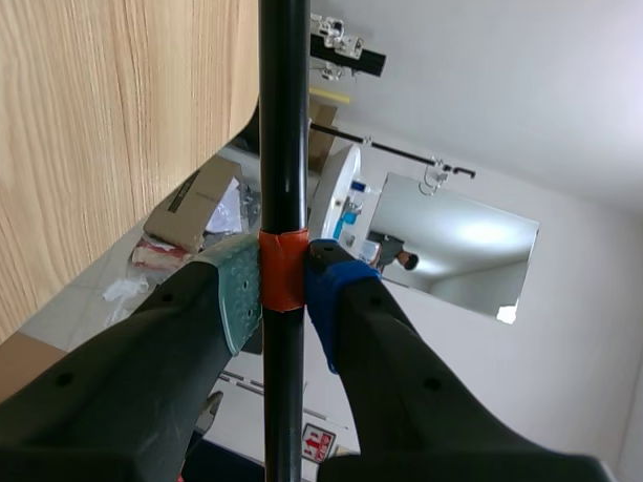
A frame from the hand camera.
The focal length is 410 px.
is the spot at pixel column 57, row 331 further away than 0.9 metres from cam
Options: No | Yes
Yes
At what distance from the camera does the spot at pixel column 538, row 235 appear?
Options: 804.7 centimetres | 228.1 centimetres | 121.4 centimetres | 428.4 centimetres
228.1 centimetres
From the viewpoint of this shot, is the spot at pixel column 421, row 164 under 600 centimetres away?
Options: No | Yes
Yes
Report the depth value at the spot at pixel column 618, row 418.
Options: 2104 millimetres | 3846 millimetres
2104 millimetres
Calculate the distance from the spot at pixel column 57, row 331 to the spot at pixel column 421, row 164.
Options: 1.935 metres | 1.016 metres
1.935 metres
